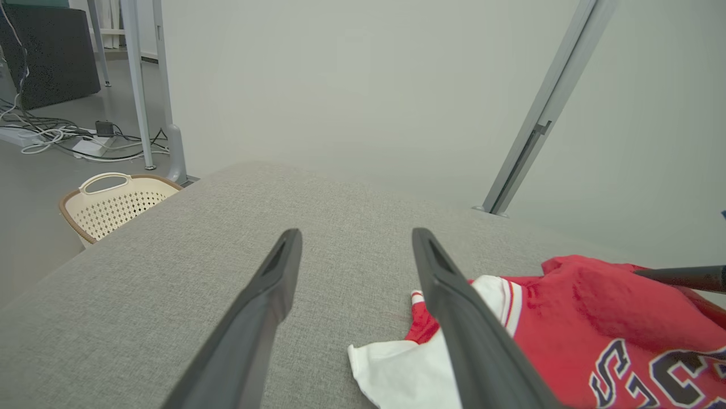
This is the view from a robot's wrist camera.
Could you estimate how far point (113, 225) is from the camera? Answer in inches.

28.4 in

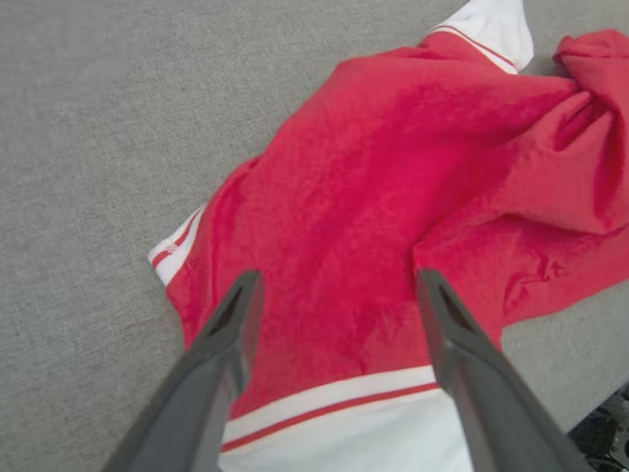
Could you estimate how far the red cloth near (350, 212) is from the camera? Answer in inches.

7.7 in

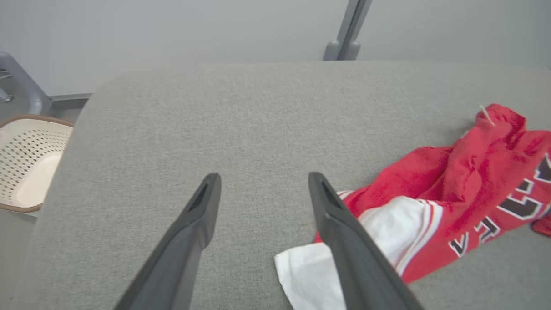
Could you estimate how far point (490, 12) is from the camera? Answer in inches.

26.3 in

